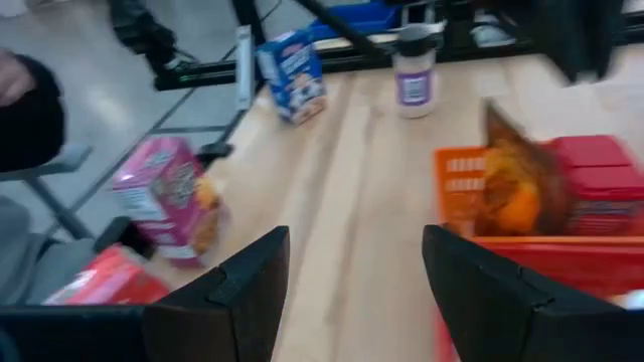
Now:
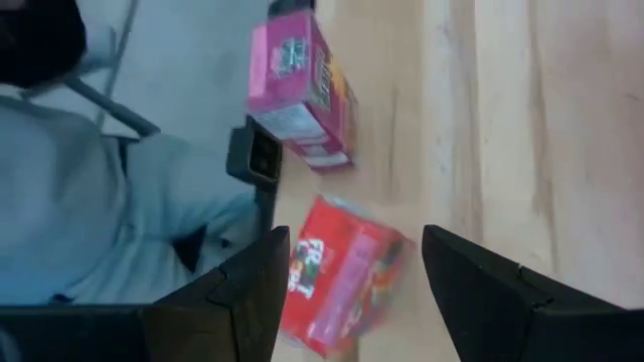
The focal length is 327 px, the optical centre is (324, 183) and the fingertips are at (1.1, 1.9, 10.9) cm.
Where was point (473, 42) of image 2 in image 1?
[322, 192]
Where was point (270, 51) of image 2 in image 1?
[147, 154]
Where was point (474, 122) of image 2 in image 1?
[304, 247]
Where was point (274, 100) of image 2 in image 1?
[132, 182]
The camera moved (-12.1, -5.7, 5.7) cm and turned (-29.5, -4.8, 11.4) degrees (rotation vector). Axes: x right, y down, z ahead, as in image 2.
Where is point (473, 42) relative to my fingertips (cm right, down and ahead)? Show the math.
Same point in image 1: (322, 192)
Lens distortion: small
Corrected for the turn = (322, 192) rotated by (29.5, 4.8, -11.4) degrees = (335, 8)
Disparity in x = 335 - 473 = -138 px
Pixels from centre = 335 - 324 = 11 px
Depth = (focal length · move right - pixels from centre · move ahead) / disparity = (327 · (-12.1) - 11 · 5.7) / (-138) = (-3956.7 - 62.7) / (-138) = -4019.4 / (-138) = 29.1 cm
Right of the camera ≈ 13.4 cm
Down from the camera ≈ -12.7 cm
Offset = (right, down, depth) - fingertips = (13.4, -12.7, 29.1) - (1.1, 1.9, 10.9) = (12.3, -14.6, 18.2) cm
Would closing now pinch that exact spot? no
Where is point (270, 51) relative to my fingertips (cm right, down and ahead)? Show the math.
Same point in image 1: (147, 154)
Lens distortion: small
Corrected for the turn = (147, 154) rotated by (29.5, 4.8, -11.4) degrees = (135, 7)
Disparity in x = 135 - 270 = -135 px
Pixels from centre = 135 - 324 = -189 px
Depth = (focal length · move right - pixels from centre · move ahead) / disparity = (327 · (-12.1) - (-189) · 5.7) / (-135) = (-3956.7 - (-1077.3)) / (-135) = -2879.4 / (-135) = 21.3 cm
Right of the camera = (x - centre x) · depth / focal length = (270 - 324) · 21.3 / 327 = -3.5 cm
Down from the camera = (y - centre y) · depth / focal length = (51 - 183) · 21.3 / 327 = -8.6 cm
Offset = (right, down, depth) - fingertips = (-3.5, -8.6, 21.3) - (1.1, 1.9, 10.9) = (-4.6, -10.5, 10.4) cm
Would closing now pinch that exact spot? no
